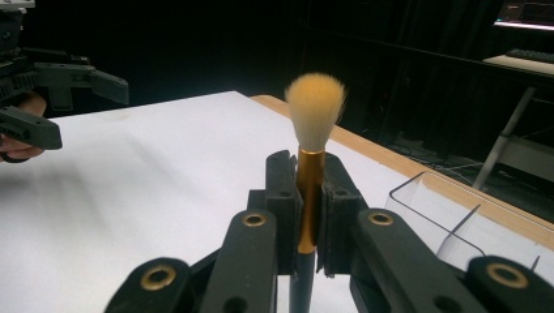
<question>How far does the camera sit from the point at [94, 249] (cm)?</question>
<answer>25.4 centimeters</answer>
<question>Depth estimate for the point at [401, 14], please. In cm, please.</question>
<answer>170.1 centimeters</answer>
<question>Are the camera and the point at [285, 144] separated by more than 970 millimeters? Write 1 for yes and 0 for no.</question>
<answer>0</answer>
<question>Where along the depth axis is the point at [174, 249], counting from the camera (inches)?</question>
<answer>10.4 inches</answer>
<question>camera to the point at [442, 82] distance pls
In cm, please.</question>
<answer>186.5 centimeters</answer>
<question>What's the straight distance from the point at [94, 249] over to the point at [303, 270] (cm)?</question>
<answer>23.8 centimeters</answer>
